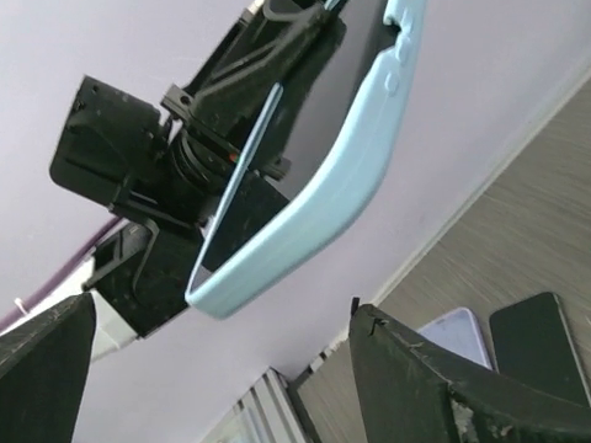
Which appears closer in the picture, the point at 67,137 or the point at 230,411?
the point at 67,137

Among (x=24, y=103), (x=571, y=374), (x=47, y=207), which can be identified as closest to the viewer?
(x=571, y=374)

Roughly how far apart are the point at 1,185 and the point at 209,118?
0.487m

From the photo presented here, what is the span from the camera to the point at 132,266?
1.091ft

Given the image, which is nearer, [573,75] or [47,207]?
[47,207]

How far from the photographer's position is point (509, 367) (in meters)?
0.532

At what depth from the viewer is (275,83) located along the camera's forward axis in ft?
0.725

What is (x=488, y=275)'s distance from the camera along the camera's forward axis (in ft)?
2.076

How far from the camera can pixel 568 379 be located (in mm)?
486

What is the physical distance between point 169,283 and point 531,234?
447 millimetres

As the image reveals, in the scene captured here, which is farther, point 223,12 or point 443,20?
point 443,20

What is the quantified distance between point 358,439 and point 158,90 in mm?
478

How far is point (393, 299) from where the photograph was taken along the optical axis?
72.2 centimetres

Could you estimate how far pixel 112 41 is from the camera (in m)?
0.605

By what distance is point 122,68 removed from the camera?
61.7 cm

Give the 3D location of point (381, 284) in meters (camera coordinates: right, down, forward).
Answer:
(0.123, 0.094, 0.805)

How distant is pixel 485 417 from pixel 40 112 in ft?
2.108

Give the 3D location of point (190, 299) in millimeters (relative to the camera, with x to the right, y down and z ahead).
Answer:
(-28, 21, 140)

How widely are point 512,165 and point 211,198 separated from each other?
50.0 cm

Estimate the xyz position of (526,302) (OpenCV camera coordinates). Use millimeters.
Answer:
(232, 83, 568)

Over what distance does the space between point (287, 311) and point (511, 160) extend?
0.363m

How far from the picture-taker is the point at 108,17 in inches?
23.45

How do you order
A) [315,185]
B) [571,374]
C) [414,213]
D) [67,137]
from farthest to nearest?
1. [414,213]
2. [571,374]
3. [67,137]
4. [315,185]
